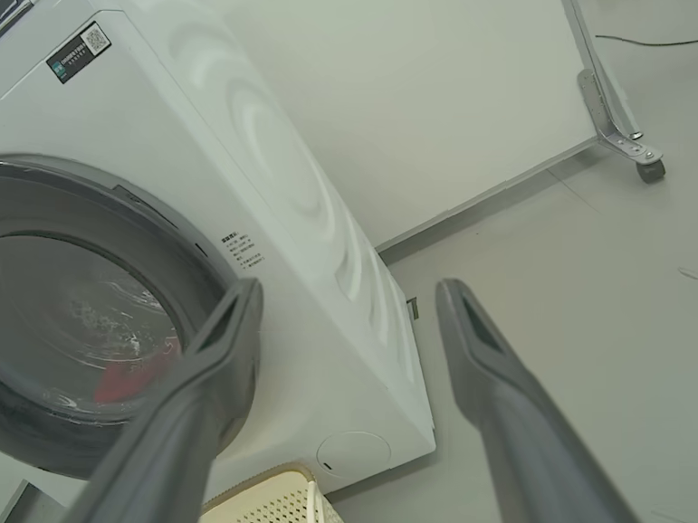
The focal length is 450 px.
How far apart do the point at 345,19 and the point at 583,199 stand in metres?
0.640

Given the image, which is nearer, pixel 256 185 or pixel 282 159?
pixel 256 185

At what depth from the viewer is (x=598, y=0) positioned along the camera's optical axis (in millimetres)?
2217

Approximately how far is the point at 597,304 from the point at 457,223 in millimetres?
531

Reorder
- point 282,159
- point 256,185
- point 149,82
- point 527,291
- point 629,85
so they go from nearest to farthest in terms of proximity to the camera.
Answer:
point 149,82 → point 256,185 → point 282,159 → point 527,291 → point 629,85

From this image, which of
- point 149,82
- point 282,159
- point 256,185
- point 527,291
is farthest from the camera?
point 527,291

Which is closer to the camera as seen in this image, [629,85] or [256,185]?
[256,185]

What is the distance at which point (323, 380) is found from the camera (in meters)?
0.578

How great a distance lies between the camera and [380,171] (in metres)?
1.055

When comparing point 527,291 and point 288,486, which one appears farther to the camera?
point 527,291

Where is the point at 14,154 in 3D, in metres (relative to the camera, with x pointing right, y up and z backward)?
(-0.329, 0.106, -0.422)

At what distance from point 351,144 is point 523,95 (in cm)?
38.4

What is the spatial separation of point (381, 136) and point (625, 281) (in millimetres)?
567

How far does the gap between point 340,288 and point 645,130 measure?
93.5cm

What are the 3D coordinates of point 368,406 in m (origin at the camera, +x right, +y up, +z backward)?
(0.025, -0.200, -0.602)

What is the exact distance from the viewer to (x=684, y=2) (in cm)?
160.1

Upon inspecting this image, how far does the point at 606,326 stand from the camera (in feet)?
2.309

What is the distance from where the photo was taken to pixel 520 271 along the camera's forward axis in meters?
0.933

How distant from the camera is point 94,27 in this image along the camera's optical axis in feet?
1.244

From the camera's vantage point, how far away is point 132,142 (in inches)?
16.83

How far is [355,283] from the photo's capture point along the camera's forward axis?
0.709 m

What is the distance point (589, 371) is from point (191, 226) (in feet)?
1.938

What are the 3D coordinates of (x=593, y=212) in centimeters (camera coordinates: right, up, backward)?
(51.7, 10.5, -96.1)
